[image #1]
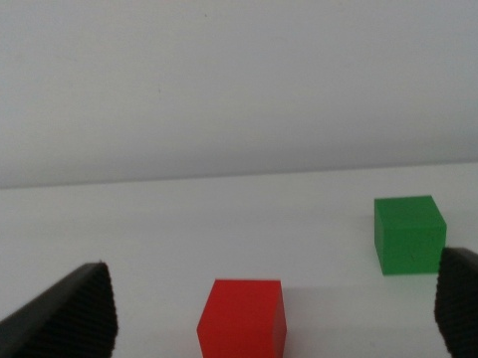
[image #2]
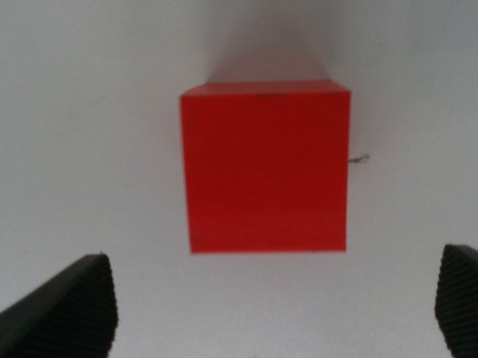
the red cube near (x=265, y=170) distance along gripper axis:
2.6 cm
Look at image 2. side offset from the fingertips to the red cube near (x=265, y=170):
0.4 cm left
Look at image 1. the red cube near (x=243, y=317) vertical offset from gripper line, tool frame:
10.5 cm down
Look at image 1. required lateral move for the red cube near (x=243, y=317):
left
